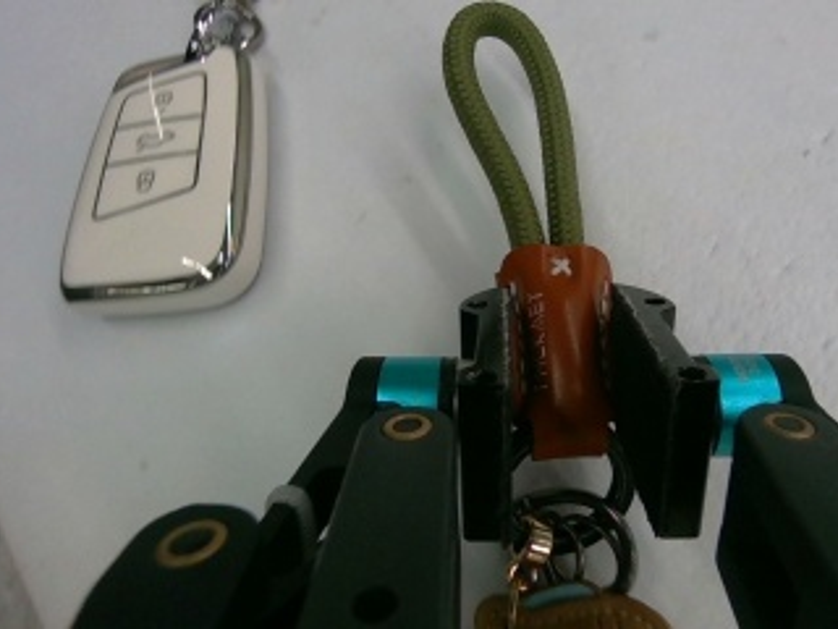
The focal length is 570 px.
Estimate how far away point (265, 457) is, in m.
0.12
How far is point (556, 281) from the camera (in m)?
0.09
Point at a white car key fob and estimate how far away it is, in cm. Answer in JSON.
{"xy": [166, 231], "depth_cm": 11.9}
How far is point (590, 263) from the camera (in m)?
0.10
